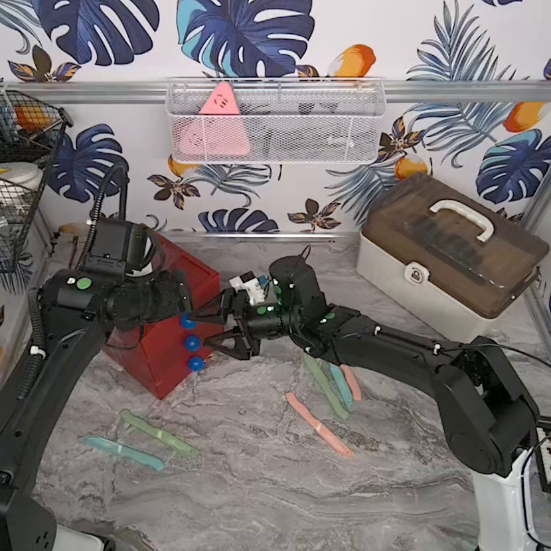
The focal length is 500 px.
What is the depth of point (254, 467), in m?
0.89
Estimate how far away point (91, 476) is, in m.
0.87
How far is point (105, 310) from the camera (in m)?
0.54
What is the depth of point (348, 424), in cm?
93.2
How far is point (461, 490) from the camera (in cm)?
85.9
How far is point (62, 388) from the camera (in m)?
0.49
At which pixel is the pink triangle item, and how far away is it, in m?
(218, 135), 0.894 m
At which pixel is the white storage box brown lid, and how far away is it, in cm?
(425, 236), 94.6 cm
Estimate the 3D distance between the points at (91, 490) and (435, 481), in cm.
59.8
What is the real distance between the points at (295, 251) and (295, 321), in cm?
50.0
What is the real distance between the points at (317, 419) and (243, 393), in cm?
15.3
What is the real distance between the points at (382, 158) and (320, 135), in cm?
20.1
